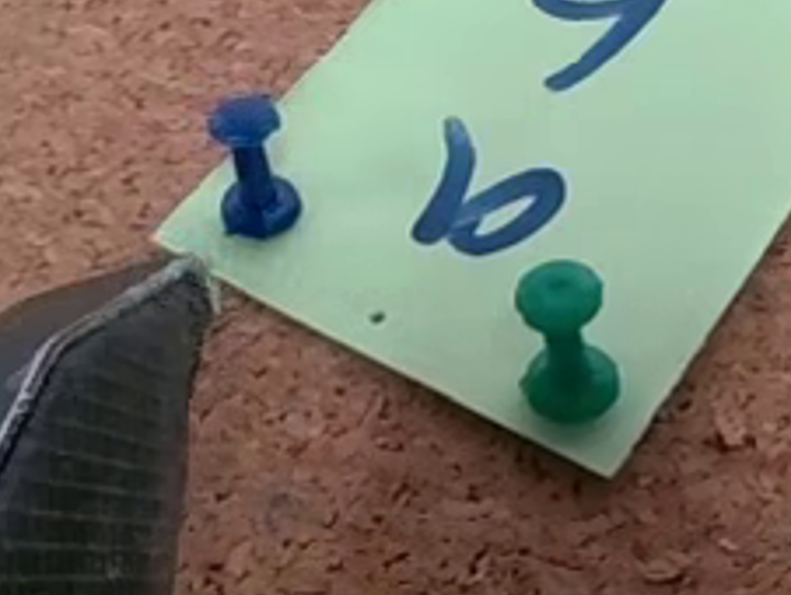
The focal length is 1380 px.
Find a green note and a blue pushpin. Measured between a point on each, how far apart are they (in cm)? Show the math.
Green note: pixel (579, 106), depth ≈ 13.9 cm
Blue pushpin: pixel (253, 173), depth ≈ 12.8 cm
Offset in the image plane ≈ 3.2 cm
Depth offset = 13.9 − 12.8 = 1.1 cm
Total distance = √(offset in the image plane² + depth offset²) = √(3.2² + 1.1²) = 3.4 cm
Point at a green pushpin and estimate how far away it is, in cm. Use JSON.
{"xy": [565, 341], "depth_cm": 11.1}
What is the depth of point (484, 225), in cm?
13.1
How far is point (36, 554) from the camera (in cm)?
7.1
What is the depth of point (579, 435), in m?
0.12
